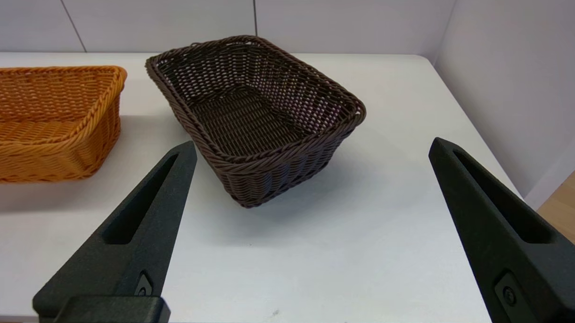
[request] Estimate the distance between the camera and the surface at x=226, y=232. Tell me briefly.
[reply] The camera is 34.8 centimetres from the surface at x=226, y=232.
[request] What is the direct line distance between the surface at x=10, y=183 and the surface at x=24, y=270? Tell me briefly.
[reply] Around 15.9 centimetres, point to point.
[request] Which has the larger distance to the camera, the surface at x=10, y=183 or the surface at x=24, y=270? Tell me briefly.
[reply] the surface at x=10, y=183
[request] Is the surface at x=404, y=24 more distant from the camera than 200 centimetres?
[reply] no
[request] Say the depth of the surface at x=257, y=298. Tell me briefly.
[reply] Roughly 29.3 centimetres.
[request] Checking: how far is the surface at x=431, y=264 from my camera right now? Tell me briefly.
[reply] The surface at x=431, y=264 sits about 31.9 centimetres away.
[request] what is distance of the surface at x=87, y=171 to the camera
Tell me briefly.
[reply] It's roughly 40.3 centimetres from the lens.
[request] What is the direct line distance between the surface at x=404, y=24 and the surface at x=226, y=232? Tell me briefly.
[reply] The distance is about 57.9 centimetres.
